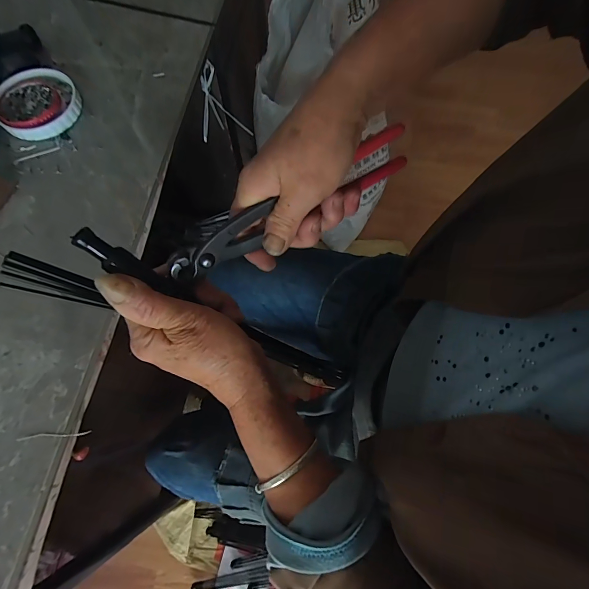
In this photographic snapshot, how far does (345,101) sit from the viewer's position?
20.9cm

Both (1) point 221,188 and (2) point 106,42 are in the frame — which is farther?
(1) point 221,188

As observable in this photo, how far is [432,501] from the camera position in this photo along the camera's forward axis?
0.185m

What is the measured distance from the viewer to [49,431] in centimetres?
29.5

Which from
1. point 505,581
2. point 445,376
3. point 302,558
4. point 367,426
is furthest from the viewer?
point 367,426

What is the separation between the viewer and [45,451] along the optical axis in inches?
11.47

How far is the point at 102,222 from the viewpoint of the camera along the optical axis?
360 mm

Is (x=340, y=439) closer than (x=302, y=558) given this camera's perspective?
No

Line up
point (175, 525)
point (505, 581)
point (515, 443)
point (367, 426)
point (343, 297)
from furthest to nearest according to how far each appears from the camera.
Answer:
point (175, 525), point (343, 297), point (367, 426), point (515, 443), point (505, 581)

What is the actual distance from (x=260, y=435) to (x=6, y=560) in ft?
0.735

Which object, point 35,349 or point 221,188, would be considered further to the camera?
point 221,188

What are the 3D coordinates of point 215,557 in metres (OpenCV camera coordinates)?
(-0.209, 0.697, 0.927)

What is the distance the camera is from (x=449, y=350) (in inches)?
10.31

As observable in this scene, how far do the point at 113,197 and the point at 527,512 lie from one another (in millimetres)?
418

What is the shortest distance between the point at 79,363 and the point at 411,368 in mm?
299

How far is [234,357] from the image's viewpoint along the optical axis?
0.236 m

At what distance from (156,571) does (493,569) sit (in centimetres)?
109.6

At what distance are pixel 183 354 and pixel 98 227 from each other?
21.2 centimetres

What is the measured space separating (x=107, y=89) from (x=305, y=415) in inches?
18.75

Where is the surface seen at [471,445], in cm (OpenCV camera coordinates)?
(10.0, 8.5, 19.3)

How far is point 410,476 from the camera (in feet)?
0.686

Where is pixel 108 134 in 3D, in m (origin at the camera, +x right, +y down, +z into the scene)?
(-0.212, -0.182, 0.395)

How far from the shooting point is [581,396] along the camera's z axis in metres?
0.157
